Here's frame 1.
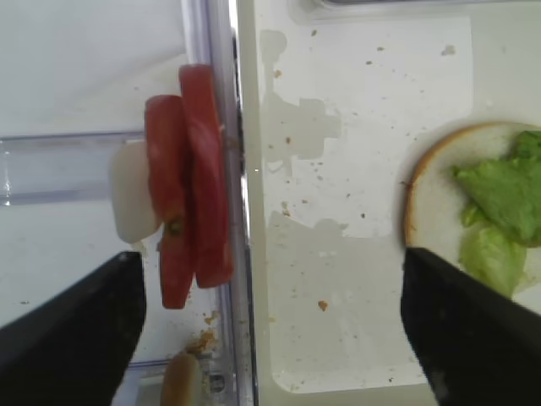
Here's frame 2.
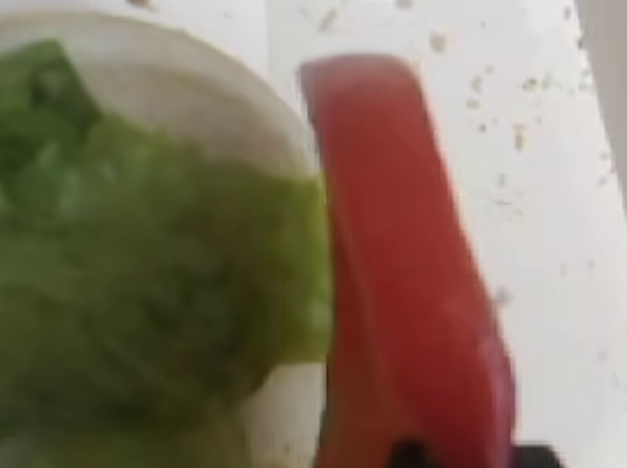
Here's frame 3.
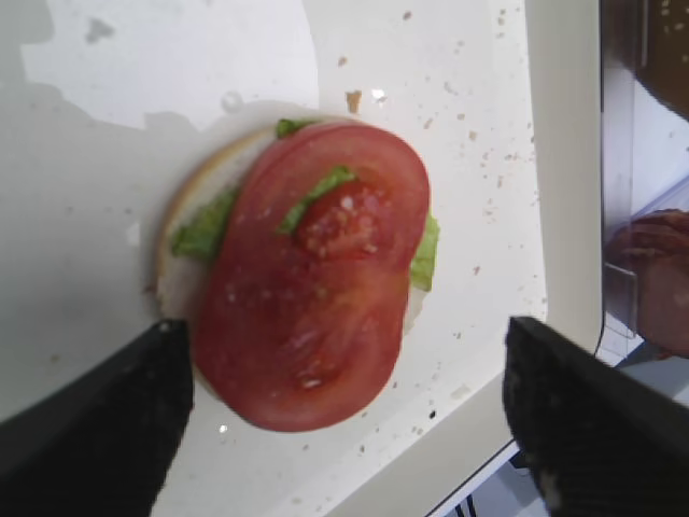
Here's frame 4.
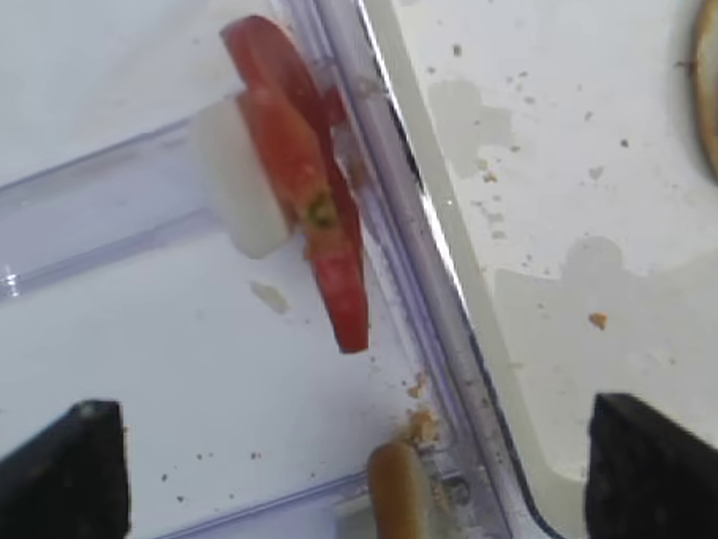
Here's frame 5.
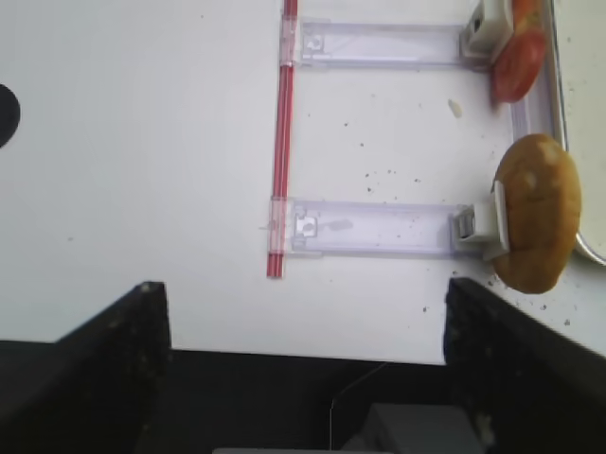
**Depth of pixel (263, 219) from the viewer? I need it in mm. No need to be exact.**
317 mm

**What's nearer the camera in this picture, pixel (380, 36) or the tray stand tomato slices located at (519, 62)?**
the tray stand tomato slices located at (519, 62)

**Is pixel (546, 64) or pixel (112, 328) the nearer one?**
pixel (112, 328)

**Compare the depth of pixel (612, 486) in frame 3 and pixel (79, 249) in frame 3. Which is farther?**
pixel (79, 249) in frame 3

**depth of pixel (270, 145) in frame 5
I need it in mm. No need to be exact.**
330 mm

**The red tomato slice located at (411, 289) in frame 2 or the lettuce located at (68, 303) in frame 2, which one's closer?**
the red tomato slice

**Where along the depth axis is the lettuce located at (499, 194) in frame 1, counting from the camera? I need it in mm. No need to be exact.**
190 mm

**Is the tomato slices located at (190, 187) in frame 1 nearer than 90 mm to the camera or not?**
no

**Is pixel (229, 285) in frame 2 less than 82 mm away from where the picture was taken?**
no

